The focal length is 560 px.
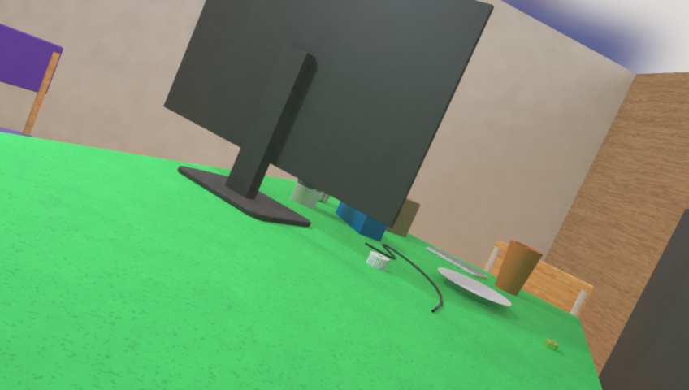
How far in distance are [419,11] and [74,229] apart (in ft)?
1.971

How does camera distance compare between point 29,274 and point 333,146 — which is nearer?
point 29,274

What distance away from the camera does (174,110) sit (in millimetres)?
1128

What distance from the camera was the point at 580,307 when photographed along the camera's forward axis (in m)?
2.188

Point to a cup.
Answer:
[517, 266]

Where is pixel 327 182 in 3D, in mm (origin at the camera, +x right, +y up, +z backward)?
(-27, 21, -918)

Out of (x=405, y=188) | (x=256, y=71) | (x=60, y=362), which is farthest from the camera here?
(x=256, y=71)

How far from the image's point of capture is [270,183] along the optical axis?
1.340 metres

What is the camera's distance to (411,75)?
0.865m

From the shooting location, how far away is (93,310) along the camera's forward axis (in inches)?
15.40

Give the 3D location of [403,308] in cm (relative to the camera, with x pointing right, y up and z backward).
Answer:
(8.0, -15.3, -75.5)

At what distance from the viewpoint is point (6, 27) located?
210.1cm

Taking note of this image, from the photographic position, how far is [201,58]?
3.635ft

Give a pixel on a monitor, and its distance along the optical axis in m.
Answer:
(324, 94), 0.944 m

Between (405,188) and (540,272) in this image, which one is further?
(540,272)

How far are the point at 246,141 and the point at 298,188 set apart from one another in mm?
268

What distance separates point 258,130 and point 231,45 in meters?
0.209

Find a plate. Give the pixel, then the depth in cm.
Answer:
(473, 288), 110.9 cm

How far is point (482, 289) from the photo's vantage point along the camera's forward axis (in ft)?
3.638

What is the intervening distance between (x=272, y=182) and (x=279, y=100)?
43.3 centimetres
